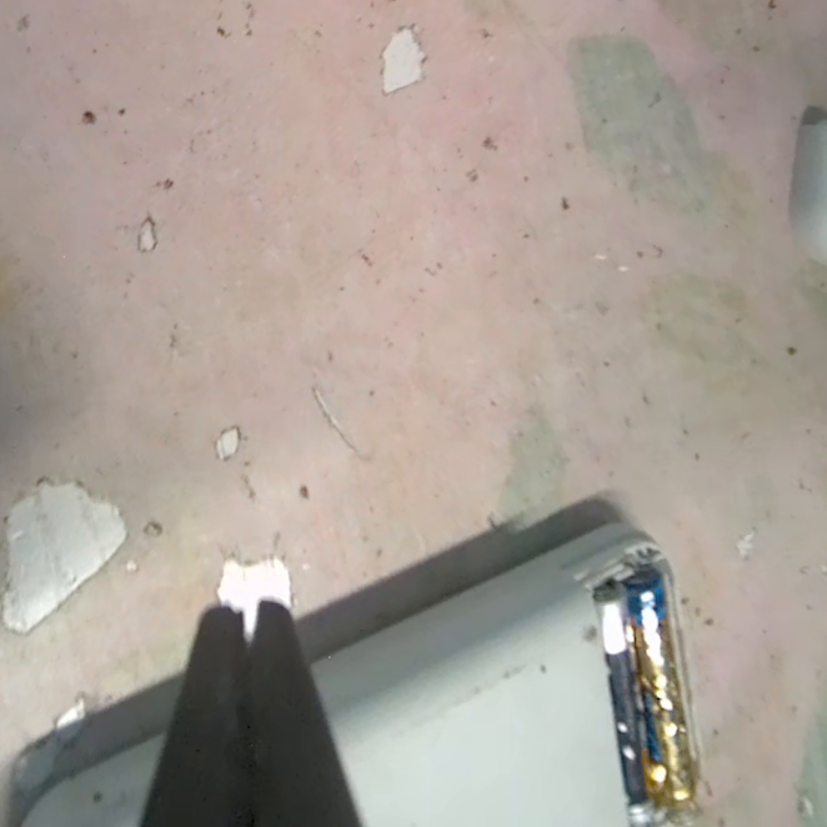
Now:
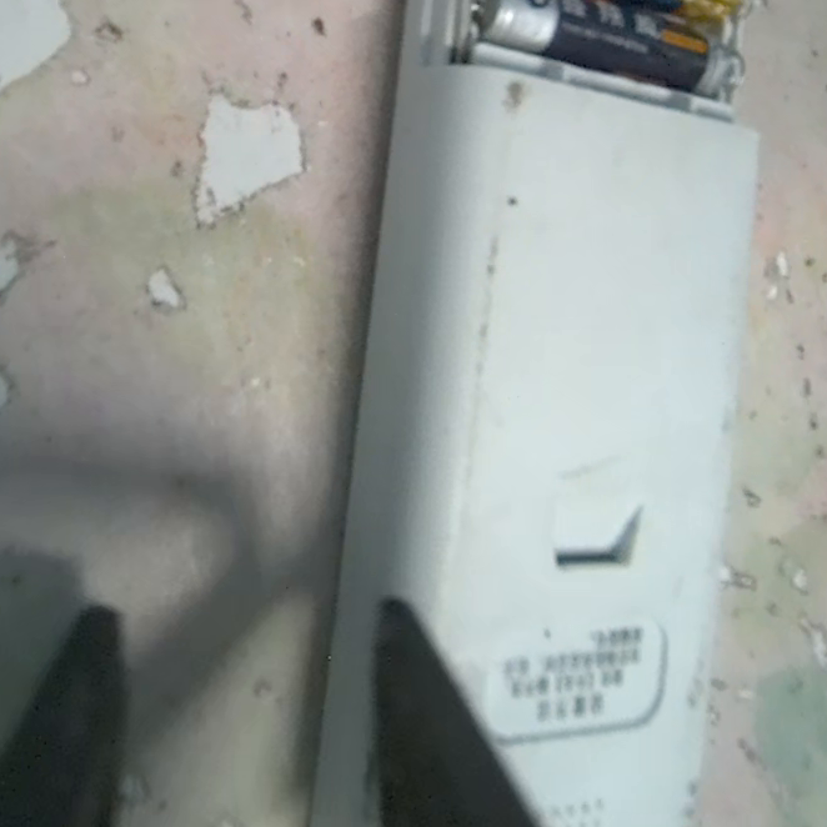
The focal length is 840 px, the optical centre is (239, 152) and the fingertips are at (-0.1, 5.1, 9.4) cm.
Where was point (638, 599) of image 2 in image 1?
out of view
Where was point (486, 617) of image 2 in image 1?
out of view
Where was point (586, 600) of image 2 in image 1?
out of view
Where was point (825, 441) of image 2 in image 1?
[700, 745]
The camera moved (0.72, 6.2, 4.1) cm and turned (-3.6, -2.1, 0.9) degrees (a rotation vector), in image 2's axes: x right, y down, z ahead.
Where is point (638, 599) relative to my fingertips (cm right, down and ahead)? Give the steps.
Match in image 1: out of view, so can't triangulate
Estimated depth: about 11.0 cm
Right of the camera: about 5.3 cm
Down from the camera: about 5.4 cm
From the fingertips = (right, down, depth) - fingertips = (5.3, 5.4, 11.0) - (-0.1, 5.1, 9.4) = (5.4, 0.3, 1.6) cm
If I closed now, would that point be between the fingertips? no
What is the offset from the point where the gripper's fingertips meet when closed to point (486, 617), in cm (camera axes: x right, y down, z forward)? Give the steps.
Match in image 1: out of view, so can't triangulate
Estimated depth: about 10.1 cm
Right of the camera: about 3.0 cm
Down from the camera: about 5.2 cm
From the fingertips = (right, down, depth) - fingertips = (3.0, 5.2, 10.1) - (-0.1, 5.1, 9.4) = (3.1, 0.1, 0.7) cm
If I closed now, would that point be between the fingertips? maybe
